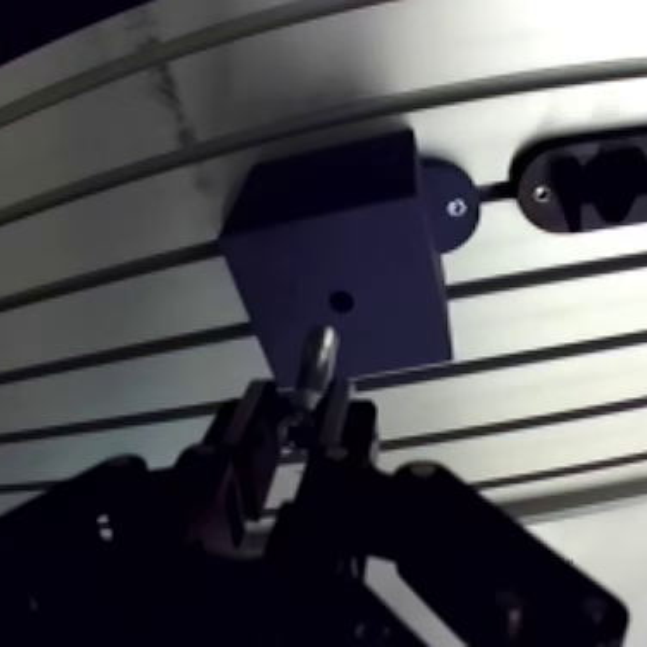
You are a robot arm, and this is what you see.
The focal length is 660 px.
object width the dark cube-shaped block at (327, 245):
7.5 cm.
